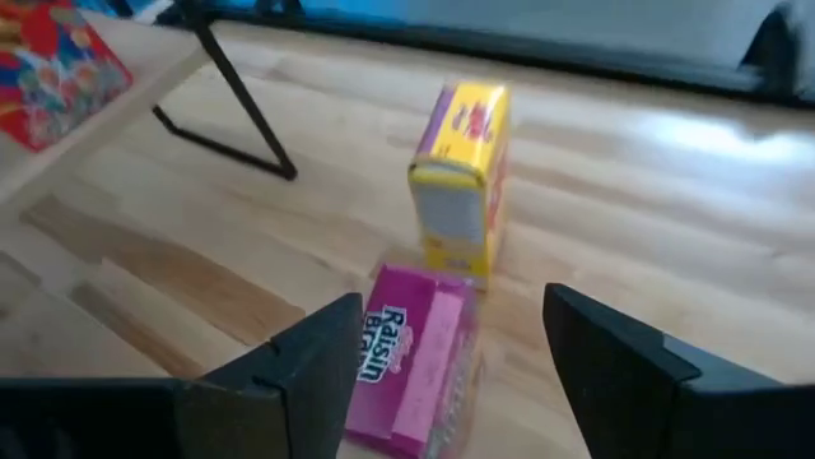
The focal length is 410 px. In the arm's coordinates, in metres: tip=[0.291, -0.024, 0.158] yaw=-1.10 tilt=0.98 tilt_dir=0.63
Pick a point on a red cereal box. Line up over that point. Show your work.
Red cereal box: pixel (64, 74)
Going straight down, the gripper lands at: (498, 421)
Gap right in the image ≈ -0.218 m
Gap up in the image ≈ 0.159 m
Image right, in the arm's axes = (cos(yaw), sin(yaw)) = (cos(-1.10), sin(-1.10)) = (0.454, -0.891)
Image up, in the arm's axes = (-sin(yaw), cos(yaw)) = (0.891, 0.454)
Move = gap right × image right + gap up × image up = -0.218 × (0.454, -0.891) + 0.159 × (0.891, 0.454) = (0.043, 0.266) m
Target = tip + move = (0.291, -0.024) + (0.043, 0.266) = (0.334, 0.242) m
Distance to move = √(0.043² + 0.266²) = 0.269 m
Already lined up (within 0.02 m)? 0.269 ≥ 0.02, so no
